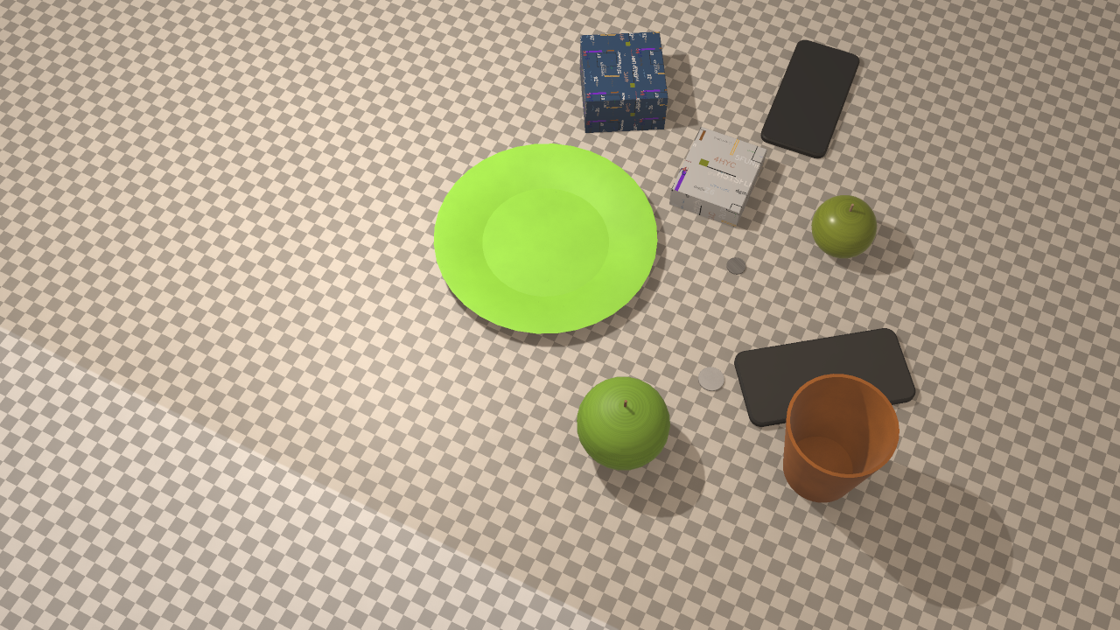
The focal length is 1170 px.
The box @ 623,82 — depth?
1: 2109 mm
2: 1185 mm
2
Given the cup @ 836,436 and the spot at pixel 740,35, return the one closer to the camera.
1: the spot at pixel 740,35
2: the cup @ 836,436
2
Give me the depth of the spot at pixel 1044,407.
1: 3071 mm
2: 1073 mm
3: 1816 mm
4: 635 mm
2
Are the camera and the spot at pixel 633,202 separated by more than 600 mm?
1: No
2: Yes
2
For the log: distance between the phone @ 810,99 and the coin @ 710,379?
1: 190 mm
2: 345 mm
2
